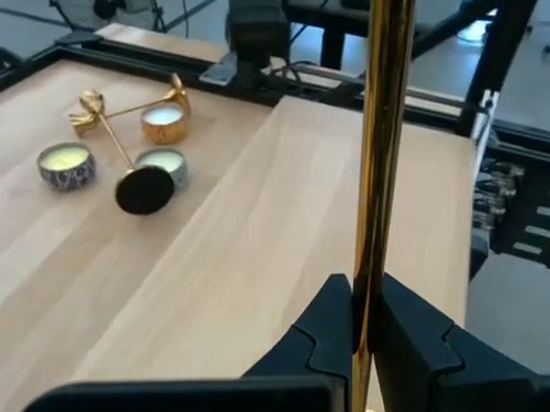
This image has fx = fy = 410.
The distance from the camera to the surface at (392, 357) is 7.6 centimeters.
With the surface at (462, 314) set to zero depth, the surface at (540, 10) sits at 306.5 centimeters.
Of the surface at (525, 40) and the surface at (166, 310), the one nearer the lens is the surface at (166, 310).
